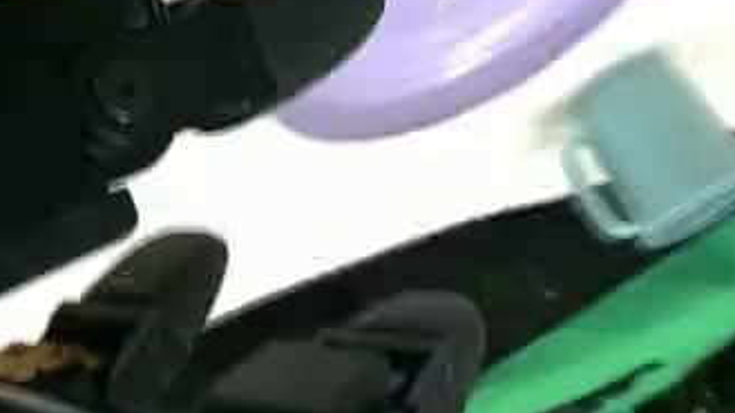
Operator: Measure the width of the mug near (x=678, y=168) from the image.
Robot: about 9.4 cm
